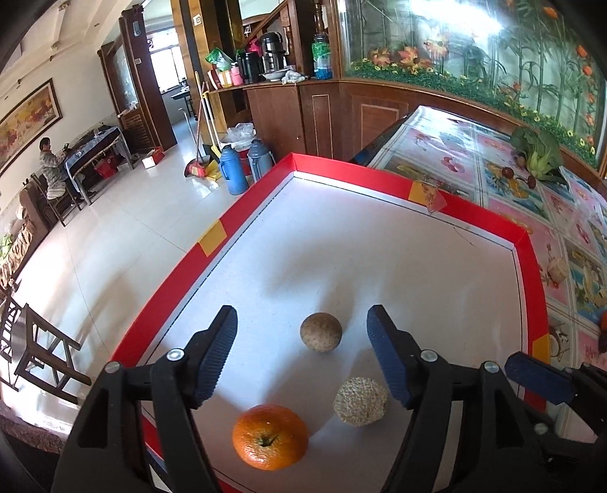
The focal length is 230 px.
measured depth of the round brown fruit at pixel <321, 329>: 116 mm
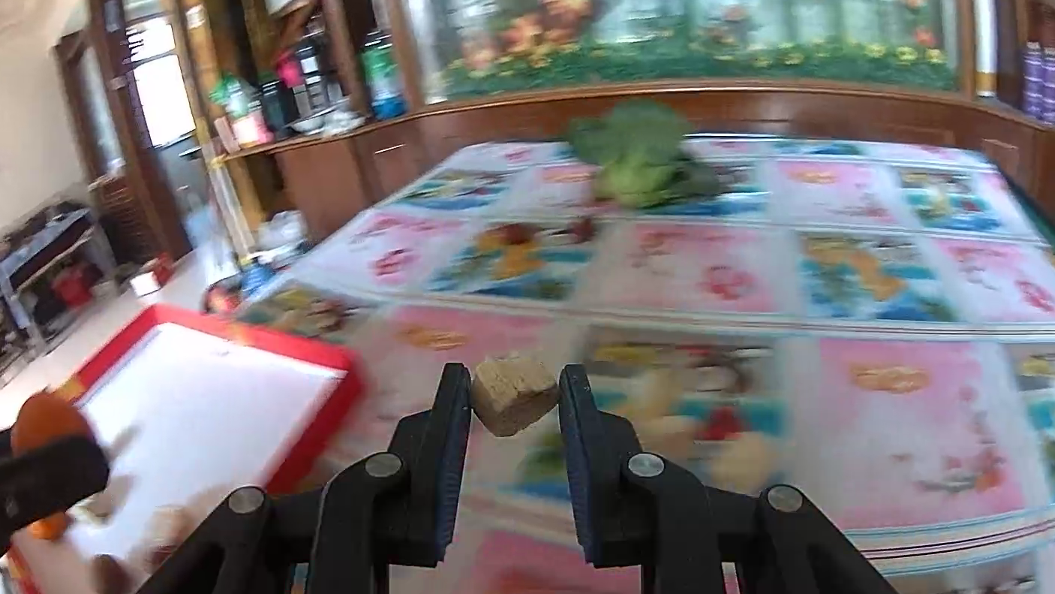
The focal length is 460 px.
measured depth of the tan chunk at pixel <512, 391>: 107 mm
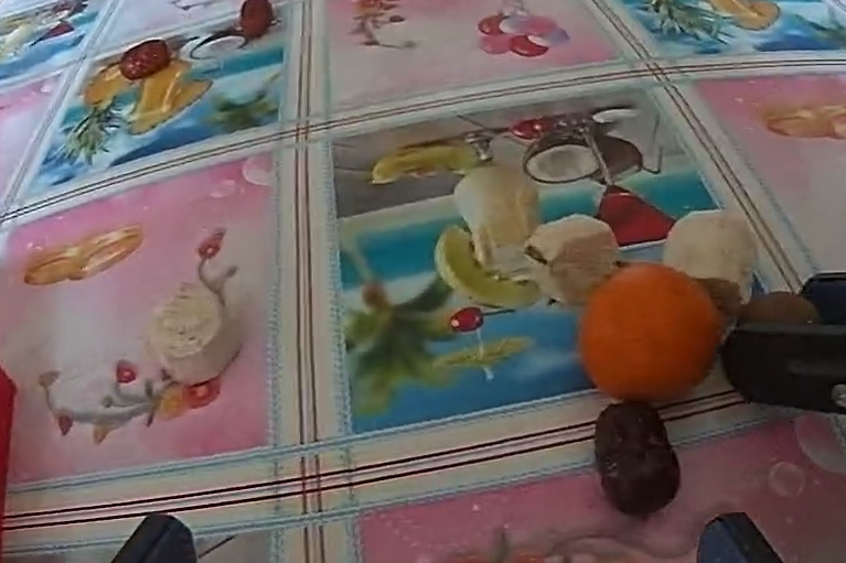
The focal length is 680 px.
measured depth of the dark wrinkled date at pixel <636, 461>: 143 mm
